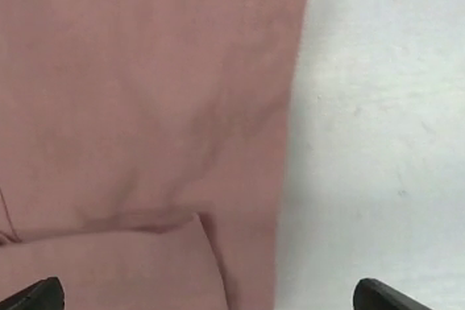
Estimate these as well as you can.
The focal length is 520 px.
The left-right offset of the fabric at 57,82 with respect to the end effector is 8.0cm to the left.
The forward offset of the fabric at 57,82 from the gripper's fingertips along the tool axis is 15.2cm.
